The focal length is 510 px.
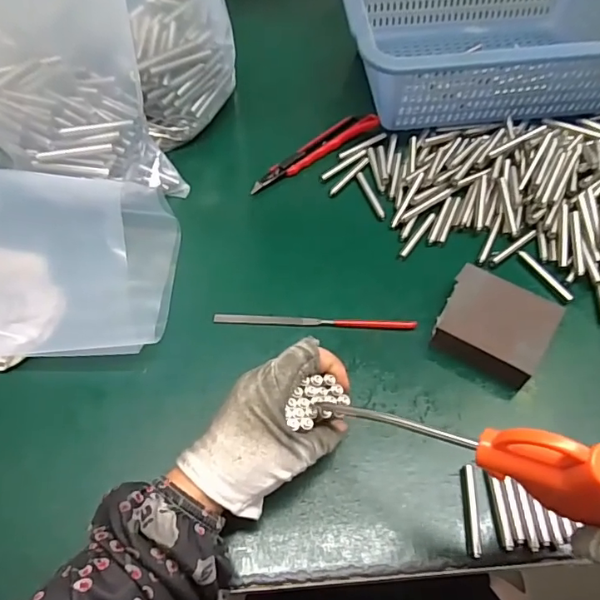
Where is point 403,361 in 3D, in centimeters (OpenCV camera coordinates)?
(8.0, 4.8, 38.9)

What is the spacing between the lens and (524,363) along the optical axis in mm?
364

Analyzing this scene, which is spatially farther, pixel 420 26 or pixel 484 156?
pixel 420 26

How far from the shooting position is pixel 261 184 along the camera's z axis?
499mm

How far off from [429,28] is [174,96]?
1.119 ft

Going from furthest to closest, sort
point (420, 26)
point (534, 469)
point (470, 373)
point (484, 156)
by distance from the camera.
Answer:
point (420, 26) > point (484, 156) > point (470, 373) > point (534, 469)

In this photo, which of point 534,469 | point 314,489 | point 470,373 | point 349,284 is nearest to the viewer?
point 534,469

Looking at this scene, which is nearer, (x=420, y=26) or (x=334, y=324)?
(x=334, y=324)

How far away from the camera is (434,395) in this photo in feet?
1.226

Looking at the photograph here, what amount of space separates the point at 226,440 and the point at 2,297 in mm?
239

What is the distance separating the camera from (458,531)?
0.317 meters

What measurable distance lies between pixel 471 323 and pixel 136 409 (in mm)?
256

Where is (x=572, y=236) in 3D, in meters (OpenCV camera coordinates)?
(0.233, -0.052, 0.439)

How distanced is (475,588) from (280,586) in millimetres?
287

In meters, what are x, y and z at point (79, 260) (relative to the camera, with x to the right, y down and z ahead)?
(-0.166, -0.028, 0.391)

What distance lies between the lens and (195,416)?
14.53 inches

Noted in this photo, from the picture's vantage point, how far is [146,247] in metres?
0.448

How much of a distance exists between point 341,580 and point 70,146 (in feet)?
1.266

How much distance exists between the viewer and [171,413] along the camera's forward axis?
36.8 cm

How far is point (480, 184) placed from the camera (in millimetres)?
481

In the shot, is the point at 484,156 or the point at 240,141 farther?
the point at 240,141

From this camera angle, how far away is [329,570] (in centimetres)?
30.3

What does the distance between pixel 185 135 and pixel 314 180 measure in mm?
139
